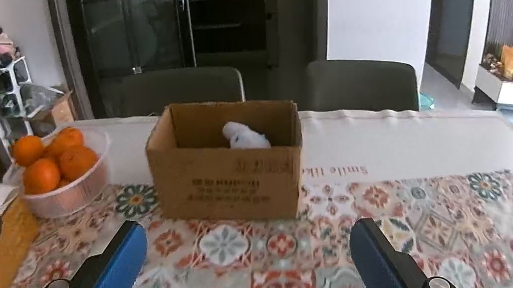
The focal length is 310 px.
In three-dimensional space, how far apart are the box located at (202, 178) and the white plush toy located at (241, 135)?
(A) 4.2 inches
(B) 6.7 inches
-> A
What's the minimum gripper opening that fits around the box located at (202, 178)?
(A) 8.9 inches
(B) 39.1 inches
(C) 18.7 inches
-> A
